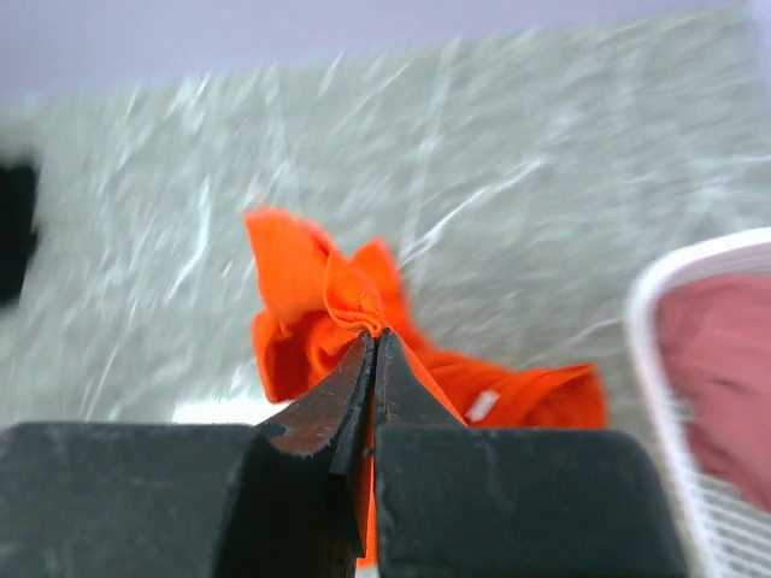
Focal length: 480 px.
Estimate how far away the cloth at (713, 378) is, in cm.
38.8
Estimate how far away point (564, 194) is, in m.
0.498
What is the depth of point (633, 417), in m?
0.413
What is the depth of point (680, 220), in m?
0.470
